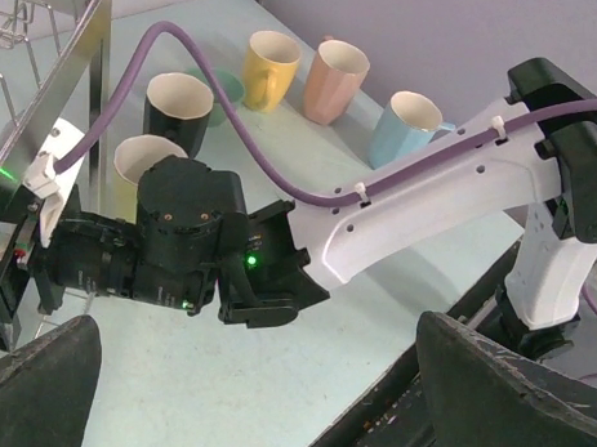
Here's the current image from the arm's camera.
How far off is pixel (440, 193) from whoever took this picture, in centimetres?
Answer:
It's 37.9 centimetres away.
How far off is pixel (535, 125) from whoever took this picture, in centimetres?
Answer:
It's 36.1 centimetres away.
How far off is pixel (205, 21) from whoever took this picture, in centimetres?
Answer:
It's 100.1 centimetres away.
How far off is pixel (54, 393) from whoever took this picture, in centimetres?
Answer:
It's 11.1 centimetres away.
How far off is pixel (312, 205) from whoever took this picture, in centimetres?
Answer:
It's 41.1 centimetres away.
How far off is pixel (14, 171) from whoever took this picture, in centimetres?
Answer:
It's 25.0 centimetres away.
